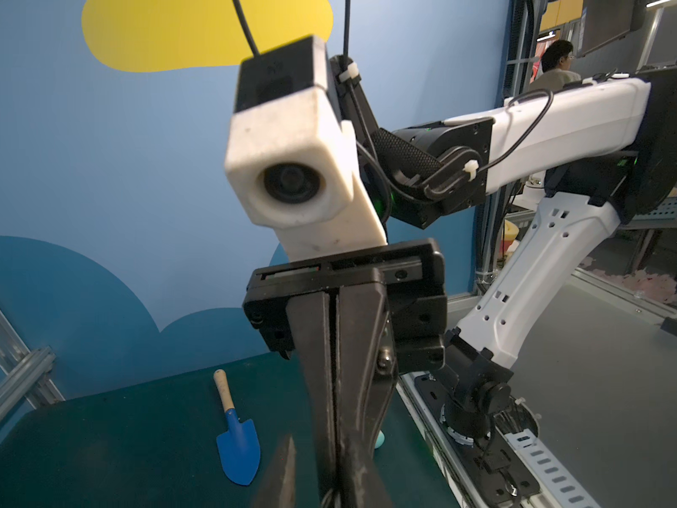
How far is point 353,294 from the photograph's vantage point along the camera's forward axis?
12.6 cm

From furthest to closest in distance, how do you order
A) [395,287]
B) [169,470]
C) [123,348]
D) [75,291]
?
[123,348] > [75,291] > [169,470] > [395,287]

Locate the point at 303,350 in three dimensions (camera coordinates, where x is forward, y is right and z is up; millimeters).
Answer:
(113, -15, -37)

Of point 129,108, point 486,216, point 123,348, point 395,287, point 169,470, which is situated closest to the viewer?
point 395,287

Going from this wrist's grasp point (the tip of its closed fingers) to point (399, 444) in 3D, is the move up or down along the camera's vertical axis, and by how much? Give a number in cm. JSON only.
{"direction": "down", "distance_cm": 20.5}

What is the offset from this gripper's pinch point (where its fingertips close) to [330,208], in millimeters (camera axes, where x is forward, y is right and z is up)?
(22, 4, 75)

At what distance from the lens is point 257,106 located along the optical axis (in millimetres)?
93

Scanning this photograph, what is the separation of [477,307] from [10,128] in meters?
0.706

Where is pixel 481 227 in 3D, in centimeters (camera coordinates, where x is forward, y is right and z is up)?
(68.7, 32.4, 5.1)

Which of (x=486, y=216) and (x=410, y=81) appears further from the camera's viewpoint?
(x=486, y=216)

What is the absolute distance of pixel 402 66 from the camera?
0.535 m

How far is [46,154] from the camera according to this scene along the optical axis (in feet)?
1.383

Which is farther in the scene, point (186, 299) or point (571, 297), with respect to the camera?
point (571, 297)

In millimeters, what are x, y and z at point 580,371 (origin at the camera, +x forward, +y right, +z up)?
(516, 422, -195)

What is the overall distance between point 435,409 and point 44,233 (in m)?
0.703

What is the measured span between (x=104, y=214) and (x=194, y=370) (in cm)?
34.0

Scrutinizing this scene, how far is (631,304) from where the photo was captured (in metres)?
0.671

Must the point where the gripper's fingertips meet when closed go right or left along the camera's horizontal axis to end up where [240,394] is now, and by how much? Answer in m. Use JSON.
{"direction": "left", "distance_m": 0.179}

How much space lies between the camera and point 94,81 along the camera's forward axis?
1.368 ft

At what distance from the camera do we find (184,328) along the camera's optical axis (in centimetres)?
56.5

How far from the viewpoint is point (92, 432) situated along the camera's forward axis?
0.448 m

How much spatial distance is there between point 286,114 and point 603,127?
32.9 centimetres

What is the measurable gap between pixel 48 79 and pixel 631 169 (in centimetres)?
72.4

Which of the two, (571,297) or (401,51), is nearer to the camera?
(401,51)

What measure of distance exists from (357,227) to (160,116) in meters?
0.468

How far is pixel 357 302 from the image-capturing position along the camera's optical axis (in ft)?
0.405

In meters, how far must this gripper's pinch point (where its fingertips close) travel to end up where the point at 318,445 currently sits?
0.006
